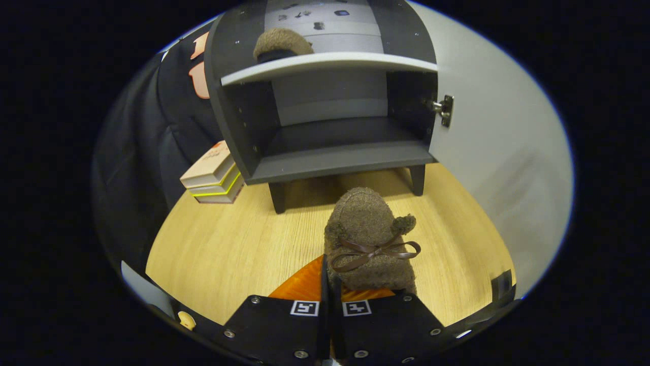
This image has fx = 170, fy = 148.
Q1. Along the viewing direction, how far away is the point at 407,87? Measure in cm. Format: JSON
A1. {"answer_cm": 25.9}

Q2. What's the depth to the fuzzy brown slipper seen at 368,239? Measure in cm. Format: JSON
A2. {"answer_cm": 12.8}

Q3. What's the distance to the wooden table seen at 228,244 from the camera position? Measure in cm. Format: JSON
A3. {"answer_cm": 28.3}

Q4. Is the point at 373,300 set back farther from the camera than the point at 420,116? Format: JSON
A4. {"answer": false}

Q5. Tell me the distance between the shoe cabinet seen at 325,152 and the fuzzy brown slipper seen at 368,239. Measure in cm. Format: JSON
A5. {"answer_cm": 19.3}

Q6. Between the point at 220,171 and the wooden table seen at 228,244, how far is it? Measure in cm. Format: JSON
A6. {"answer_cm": 19.7}

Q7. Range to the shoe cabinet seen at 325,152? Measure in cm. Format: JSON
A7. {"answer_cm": 27.6}

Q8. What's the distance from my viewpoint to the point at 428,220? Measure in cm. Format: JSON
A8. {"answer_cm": 26.5}

